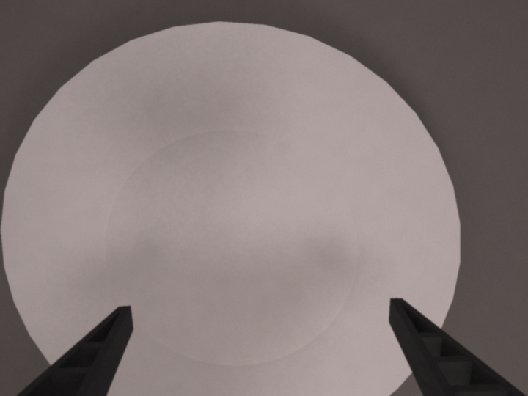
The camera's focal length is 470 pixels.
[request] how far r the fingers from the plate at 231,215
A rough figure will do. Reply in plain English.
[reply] 130 mm.
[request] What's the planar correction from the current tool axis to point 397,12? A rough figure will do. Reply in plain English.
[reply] Needs 73 mm right and 96 mm up to point at point 397,12.
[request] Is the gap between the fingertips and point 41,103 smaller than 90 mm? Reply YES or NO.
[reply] NO.
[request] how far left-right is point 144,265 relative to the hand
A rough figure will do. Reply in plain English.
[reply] Best guess: 68 mm left.
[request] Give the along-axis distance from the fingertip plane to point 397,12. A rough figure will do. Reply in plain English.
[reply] Roughly 132 mm.
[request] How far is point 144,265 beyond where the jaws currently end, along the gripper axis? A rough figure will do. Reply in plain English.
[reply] Close to 129 mm.
